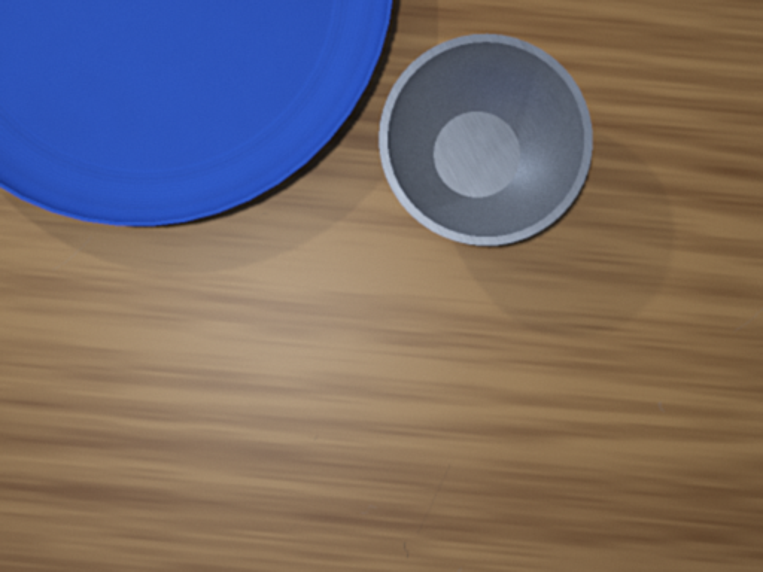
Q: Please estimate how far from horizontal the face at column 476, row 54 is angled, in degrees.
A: Approx. 67 degrees
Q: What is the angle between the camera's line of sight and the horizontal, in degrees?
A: Approx. 88 degrees
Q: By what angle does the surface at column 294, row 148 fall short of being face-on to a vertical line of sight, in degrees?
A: Approx. 24 degrees
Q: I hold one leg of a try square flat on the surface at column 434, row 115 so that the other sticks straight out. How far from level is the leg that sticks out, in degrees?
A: Approx. 47 degrees
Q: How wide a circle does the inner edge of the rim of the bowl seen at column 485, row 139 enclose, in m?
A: Approx. 0.089 meters
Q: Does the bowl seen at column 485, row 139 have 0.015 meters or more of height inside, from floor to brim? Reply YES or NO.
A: YES
